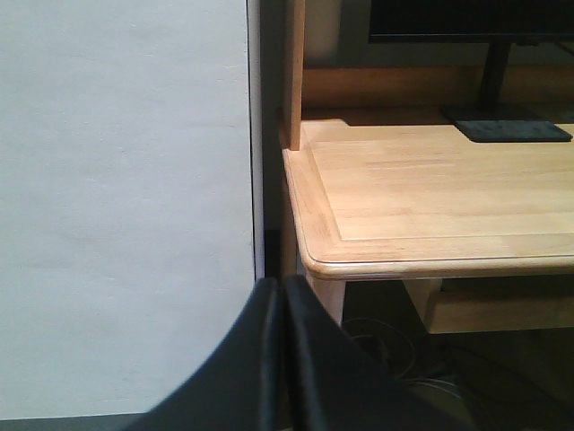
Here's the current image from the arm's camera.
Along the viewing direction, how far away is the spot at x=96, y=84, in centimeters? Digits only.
65.2
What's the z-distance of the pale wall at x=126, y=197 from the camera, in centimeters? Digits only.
74.5
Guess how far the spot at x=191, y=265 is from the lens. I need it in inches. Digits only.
32.2
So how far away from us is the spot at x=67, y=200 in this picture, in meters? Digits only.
0.741
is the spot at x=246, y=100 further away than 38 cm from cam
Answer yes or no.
Yes
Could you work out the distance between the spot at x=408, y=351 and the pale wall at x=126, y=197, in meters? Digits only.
0.979
